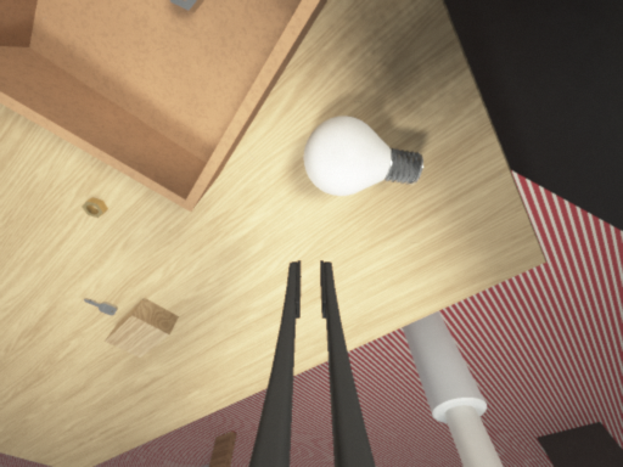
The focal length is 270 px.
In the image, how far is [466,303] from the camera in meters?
1.33

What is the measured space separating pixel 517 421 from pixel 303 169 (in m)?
2.84

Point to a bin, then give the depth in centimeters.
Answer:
(150,79), 19.8 centimeters

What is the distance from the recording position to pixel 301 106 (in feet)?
0.69

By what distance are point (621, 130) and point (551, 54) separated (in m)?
0.08

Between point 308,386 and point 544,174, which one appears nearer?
point 544,174

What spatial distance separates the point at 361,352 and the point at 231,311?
1393 mm

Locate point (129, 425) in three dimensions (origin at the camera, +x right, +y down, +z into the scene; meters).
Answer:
(-0.353, 0.372, 0.517)

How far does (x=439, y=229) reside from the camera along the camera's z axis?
0.28 meters

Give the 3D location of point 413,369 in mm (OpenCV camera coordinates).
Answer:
(626, 836, 1644)

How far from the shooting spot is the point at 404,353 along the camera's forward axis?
1.55m

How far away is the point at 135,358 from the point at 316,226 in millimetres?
351

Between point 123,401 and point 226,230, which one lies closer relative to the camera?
point 226,230

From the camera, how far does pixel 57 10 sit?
0.578 ft

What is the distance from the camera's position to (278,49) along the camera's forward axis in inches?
5.35

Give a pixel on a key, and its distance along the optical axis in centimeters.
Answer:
[104, 307], 33.1 centimeters

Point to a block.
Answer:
(142, 328)

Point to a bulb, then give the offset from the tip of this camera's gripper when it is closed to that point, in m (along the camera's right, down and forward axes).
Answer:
[355,158], offset (0.030, -0.066, 0.053)

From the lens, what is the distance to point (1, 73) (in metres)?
0.15

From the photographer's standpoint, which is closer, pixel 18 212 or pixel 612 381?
pixel 18 212

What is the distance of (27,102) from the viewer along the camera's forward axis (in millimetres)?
152

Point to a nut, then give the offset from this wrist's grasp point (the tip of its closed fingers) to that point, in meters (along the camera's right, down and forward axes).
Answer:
(94, 211), offset (-0.209, -0.038, 0.132)
